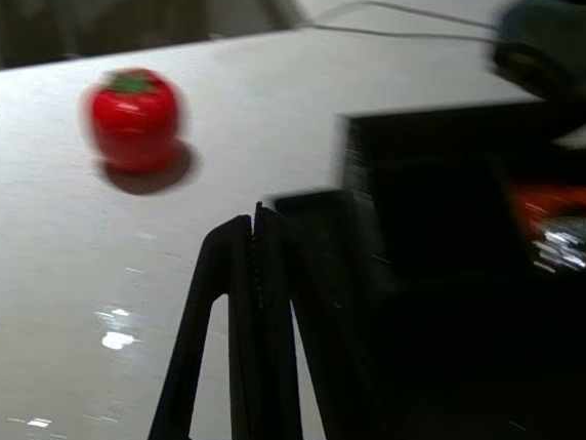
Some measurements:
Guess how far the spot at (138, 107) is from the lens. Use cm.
47.3 centimeters
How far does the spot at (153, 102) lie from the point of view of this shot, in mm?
476 millimeters
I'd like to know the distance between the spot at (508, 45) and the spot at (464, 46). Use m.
0.054 meters
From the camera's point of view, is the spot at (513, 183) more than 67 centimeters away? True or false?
False
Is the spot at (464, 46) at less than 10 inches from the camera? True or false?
False
